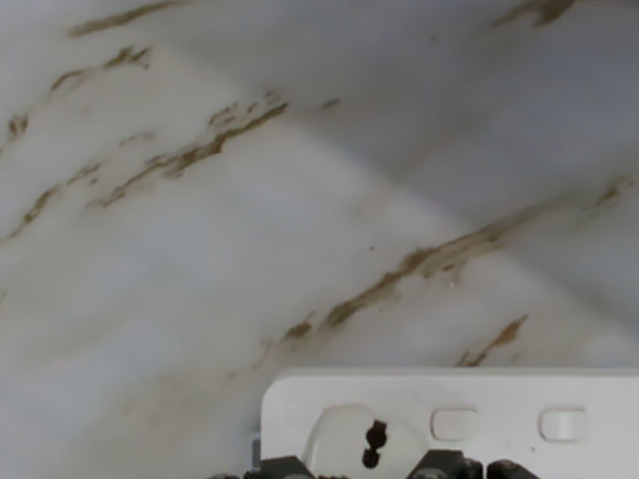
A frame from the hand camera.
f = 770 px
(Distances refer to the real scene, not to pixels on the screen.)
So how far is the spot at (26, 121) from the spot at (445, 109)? 17.5 centimeters
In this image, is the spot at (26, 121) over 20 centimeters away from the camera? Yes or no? Yes
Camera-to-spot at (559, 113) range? 32.3 centimeters
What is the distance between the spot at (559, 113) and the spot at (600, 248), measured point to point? 6.0 centimeters
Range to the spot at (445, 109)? 32.5 centimeters
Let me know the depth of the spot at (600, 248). 32.1 centimeters
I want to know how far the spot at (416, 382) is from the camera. 29.6 centimeters
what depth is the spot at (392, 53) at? 32.6 centimeters
